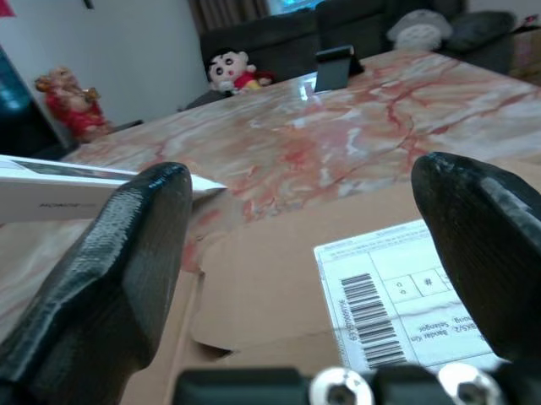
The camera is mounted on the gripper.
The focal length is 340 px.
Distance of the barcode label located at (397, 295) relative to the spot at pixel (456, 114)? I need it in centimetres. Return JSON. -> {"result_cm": 28.4}
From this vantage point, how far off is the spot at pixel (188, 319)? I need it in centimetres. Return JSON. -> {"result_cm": 20.2}
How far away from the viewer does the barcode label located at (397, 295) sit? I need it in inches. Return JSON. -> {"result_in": 6.5}
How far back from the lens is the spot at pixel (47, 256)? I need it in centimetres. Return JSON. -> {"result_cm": 36.3}
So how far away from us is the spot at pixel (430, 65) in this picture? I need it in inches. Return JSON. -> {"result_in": 23.0}
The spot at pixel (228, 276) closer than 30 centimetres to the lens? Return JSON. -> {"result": true}
